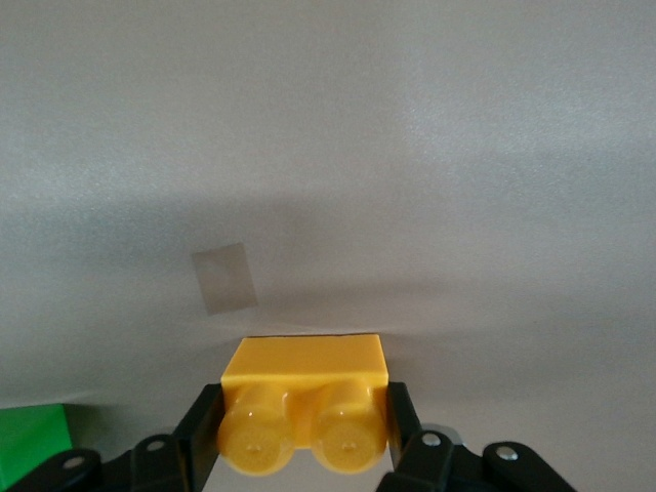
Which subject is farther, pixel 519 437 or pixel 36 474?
pixel 519 437

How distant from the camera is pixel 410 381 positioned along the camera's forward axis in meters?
0.188

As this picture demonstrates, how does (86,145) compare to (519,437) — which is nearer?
(86,145)

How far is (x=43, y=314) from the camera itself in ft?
0.596

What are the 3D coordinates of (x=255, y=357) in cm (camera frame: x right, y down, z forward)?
(-3.1, 4.4, 16.4)

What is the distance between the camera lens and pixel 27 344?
18.4cm

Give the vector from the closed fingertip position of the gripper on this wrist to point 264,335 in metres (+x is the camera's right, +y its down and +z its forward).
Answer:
(-0.020, -0.023, 0.020)

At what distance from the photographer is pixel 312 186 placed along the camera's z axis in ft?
0.570

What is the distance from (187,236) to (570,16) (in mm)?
188

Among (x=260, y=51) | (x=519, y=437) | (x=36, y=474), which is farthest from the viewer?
(x=519, y=437)

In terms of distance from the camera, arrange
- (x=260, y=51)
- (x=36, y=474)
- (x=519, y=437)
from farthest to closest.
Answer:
(x=519, y=437), (x=260, y=51), (x=36, y=474)

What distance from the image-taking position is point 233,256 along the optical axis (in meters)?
0.178

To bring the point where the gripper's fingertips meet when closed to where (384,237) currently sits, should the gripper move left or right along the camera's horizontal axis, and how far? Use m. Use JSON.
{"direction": "right", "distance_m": 0.034}

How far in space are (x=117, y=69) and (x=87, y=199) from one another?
0.057 metres

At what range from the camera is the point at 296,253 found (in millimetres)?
178

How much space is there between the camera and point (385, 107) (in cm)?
16.9

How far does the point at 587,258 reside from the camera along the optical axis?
0.588 ft

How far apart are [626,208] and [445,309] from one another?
92 millimetres

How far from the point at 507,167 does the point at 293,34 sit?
108mm

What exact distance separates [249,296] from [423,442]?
100mm

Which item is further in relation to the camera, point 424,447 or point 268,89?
point 268,89

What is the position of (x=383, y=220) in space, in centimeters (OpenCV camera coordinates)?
(2.3, -1.3, 17.6)

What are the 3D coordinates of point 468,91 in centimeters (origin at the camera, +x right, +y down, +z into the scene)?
(5.9, -6.7, 16.8)

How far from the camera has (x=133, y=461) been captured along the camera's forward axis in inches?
4.13

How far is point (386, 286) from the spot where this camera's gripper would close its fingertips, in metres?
0.060

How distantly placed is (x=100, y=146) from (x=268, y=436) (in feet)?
0.454

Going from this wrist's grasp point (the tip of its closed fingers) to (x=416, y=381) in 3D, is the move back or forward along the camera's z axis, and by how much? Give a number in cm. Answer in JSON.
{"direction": "forward", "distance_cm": 2.3}
